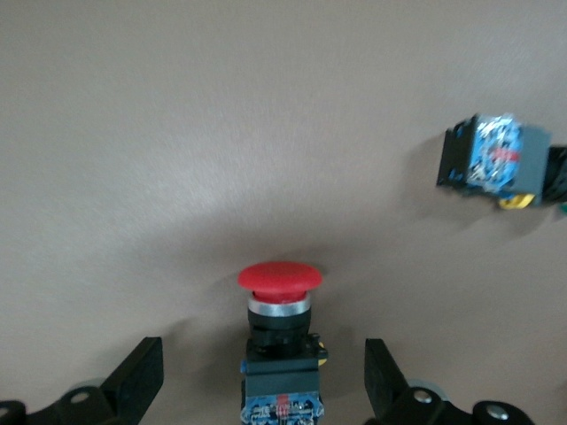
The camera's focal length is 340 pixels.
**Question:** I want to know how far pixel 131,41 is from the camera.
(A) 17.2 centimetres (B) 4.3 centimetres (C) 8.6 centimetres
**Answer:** A

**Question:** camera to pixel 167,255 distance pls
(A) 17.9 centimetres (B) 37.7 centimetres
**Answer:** A

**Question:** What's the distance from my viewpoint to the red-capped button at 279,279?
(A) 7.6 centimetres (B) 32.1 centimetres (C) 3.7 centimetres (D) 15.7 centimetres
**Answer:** D

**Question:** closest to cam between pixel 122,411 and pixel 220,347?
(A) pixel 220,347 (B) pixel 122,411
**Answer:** B

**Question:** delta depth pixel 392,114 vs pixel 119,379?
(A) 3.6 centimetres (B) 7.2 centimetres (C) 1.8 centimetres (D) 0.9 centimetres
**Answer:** B

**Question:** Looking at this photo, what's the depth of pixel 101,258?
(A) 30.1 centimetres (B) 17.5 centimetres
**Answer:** B

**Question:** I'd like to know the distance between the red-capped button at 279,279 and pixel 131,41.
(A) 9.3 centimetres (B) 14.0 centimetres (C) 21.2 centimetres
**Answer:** B

